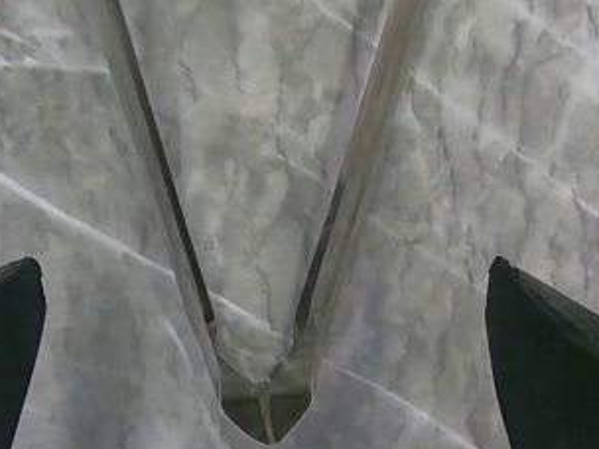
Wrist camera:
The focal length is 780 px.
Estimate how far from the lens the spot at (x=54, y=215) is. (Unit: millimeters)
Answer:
193 millimeters
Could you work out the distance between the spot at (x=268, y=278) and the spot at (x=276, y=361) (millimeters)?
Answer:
24 millimeters
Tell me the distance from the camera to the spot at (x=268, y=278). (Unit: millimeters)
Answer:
204 millimeters
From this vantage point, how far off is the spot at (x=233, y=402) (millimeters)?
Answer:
215 millimeters
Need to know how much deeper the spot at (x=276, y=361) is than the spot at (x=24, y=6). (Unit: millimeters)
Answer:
37 millimeters
